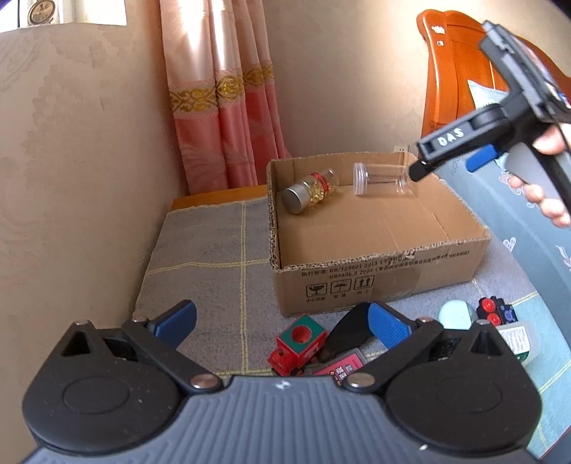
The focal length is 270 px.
**Question:** Compared to the small gold-labelled bottle, is the orange wooden headboard at <446, 50> down or up on screen? Return JSON.
**Answer:** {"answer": "up"}

**Question:** Which way does the orange wooden headboard at <446, 50> need to move relative to the camera to reach the small gold-labelled bottle, farther or closer? Return JSON.
**Answer:** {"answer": "closer"}

**Question:** Would the robot find the small gold-labelled bottle narrow enough for its fingers, which open to 8 centimeters? Return JSON.
**Answer:** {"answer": true}

**Question:** Is the orange wooden headboard at <446, 50> found to the left or right of the small gold-labelled bottle in this wrist-cam image? Return JSON.
**Answer:** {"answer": "right"}

